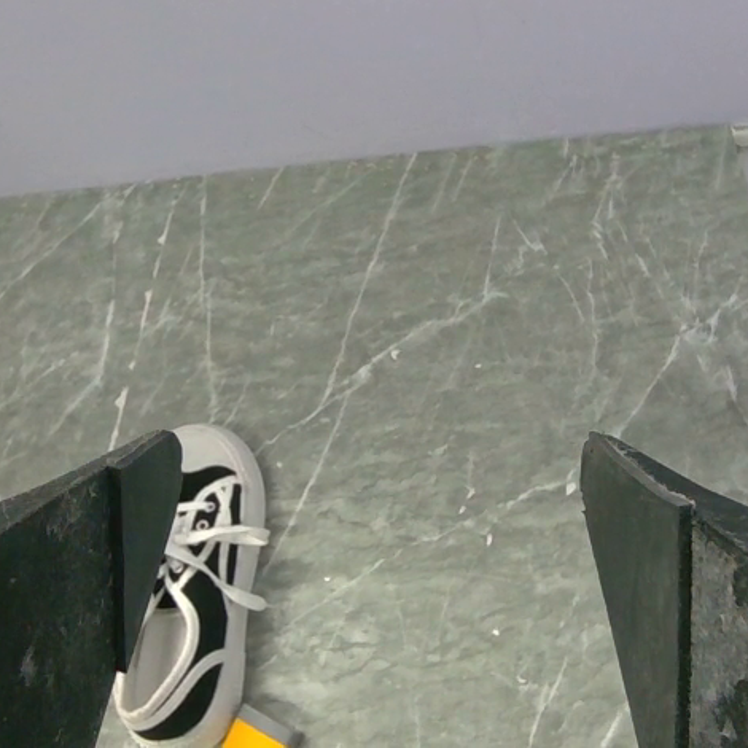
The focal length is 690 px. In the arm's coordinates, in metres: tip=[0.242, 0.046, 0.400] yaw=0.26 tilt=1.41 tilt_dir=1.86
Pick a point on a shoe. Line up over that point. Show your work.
Shoe: pixel (180, 685)
Where the gripper would land: (480, 673)
Error right in the picture ≈ -0.189 m
Error up in the picture ≈ -0.014 m
Picture right, in the arm's axes = (cos(yaw), sin(yaw)) = (cos(0.26), sin(0.26)) = (0.966, 0.257)
Picture up, in the arm's axes = (-sin(yaw), cos(yaw)) = (-0.257, 0.966)
Move = error right × picture right + error up × picture up = -0.189 × (0.966, 0.257) + (-0.014) × (-0.257, 0.966) = (-0.179, -0.062) m
Goal = tip + move = (0.242, 0.046) + (-0.179, -0.062) = (0.063, -0.016) m
Length of the move = √((-0.179)² + (-0.062)²) = 0.189 m
Lined up before moving (within 0.02 m)? 0.189 ≥ 0.02, so no
